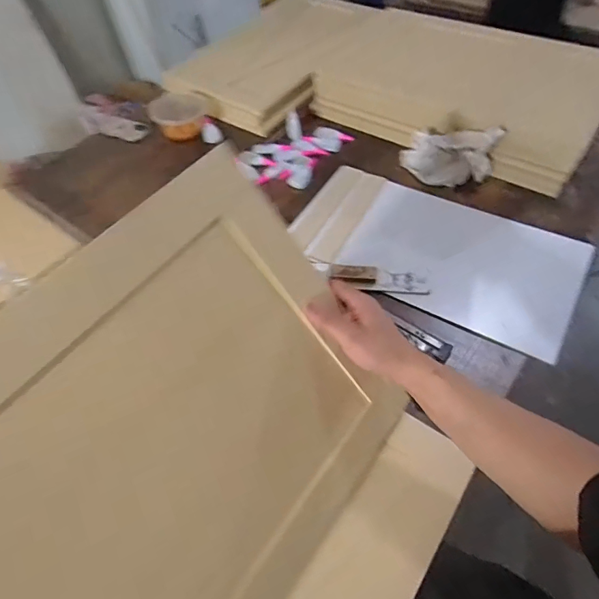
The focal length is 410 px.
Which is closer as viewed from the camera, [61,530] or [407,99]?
[61,530]

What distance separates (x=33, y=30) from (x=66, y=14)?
7.30 inches

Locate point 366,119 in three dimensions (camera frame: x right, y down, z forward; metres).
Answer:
(0.176, -0.473, 1.063)

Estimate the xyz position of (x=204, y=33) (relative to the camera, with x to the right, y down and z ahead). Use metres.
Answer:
(-0.496, -1.386, 2.117)

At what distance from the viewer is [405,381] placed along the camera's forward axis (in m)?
0.440

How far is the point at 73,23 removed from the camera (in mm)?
2103

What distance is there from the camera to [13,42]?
201.9 cm

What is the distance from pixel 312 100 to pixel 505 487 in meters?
0.991

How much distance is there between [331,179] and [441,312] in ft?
1.437

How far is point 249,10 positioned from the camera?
2.187 m

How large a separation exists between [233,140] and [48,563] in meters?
1.003

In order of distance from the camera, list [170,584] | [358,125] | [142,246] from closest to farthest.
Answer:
[142,246]
[170,584]
[358,125]

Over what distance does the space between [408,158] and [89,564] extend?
966 millimetres

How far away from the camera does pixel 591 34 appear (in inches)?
62.12

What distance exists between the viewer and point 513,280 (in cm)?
72.5

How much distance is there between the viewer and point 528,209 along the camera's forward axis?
0.935m

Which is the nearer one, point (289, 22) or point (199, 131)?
point (199, 131)

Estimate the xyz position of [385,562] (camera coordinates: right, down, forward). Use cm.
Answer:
(9.7, 29.6, 45.8)

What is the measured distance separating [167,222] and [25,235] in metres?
0.565

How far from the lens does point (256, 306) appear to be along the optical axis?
0.527 m

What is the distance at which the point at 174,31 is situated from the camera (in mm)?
2066

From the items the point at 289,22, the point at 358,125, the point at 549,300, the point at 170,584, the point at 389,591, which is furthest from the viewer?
the point at 289,22
